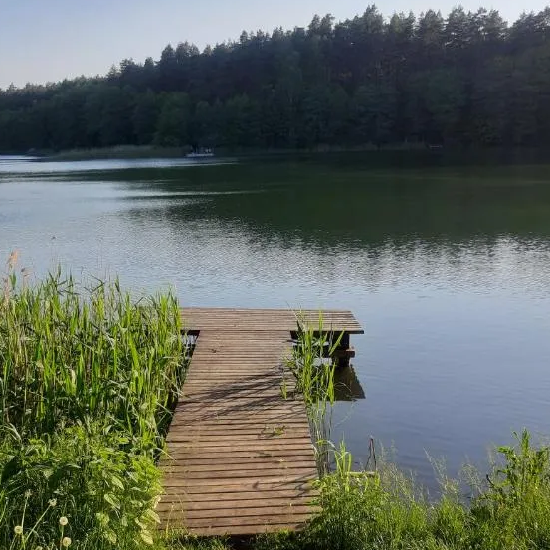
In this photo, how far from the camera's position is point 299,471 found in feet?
14.2

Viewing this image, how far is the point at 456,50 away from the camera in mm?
66248

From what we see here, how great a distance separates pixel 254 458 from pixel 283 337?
3366 mm

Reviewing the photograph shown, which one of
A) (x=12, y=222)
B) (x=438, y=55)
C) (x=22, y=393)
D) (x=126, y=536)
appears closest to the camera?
(x=126, y=536)

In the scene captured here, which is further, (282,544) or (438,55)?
(438,55)

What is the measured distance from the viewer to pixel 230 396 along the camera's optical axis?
19.0 ft

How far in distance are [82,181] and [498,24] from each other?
44.1 m

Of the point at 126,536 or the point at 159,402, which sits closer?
the point at 126,536

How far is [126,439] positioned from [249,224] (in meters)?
16.5

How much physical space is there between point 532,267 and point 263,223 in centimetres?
865

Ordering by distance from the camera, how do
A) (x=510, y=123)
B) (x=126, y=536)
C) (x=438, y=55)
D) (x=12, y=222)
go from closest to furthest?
1. (x=126, y=536)
2. (x=12, y=222)
3. (x=510, y=123)
4. (x=438, y=55)

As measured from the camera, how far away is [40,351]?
4.92 m

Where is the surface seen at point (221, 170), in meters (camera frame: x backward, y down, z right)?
(-44.74, -6.69, -3.44)

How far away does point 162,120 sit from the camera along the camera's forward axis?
76.3 meters

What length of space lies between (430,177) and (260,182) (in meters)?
8.14

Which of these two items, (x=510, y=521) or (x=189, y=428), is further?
(x=189, y=428)

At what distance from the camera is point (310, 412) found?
5976 mm

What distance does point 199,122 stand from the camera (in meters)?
74.7

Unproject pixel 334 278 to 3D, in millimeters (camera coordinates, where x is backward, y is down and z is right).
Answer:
(-12644, 72, 1082)

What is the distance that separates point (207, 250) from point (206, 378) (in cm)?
987

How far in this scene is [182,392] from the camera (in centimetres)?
592

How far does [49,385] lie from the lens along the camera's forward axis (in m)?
4.73

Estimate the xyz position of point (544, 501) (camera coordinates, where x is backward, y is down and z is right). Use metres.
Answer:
(-3.53, 1.15, 1.37)
